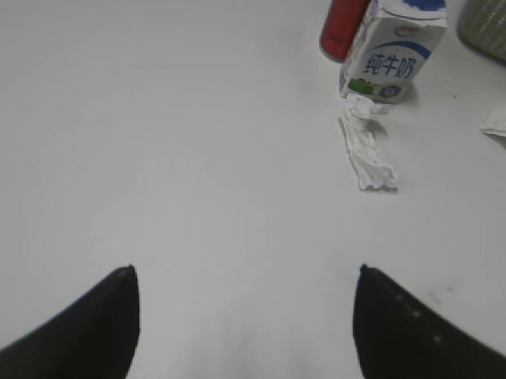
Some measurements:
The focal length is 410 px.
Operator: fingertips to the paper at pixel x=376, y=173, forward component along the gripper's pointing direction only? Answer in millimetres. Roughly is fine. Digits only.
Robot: 264
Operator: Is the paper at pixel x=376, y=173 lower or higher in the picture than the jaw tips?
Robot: higher
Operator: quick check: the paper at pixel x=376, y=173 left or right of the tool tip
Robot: right
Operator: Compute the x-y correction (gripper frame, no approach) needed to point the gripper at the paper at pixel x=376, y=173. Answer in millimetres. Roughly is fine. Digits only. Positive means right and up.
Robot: (125, -54)
